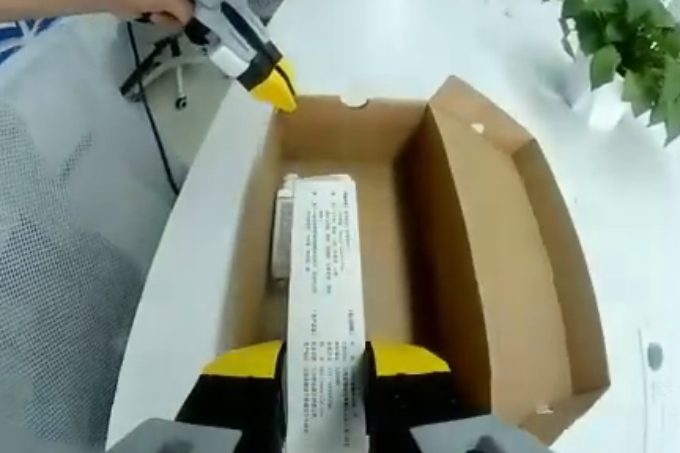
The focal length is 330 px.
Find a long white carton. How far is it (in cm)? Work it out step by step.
Position in the image: (326, 282)
Opposite edges: (287, 318), (364, 318)
Apparent span = 364 - 287 = 77 px
True span: about 2.8 cm
Distance from the camera = focal length * true span / apparent span = 330 * 2.8 / 77 = 12.0 cm
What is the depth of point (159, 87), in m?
1.725
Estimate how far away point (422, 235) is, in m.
0.304
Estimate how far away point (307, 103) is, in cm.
31.5
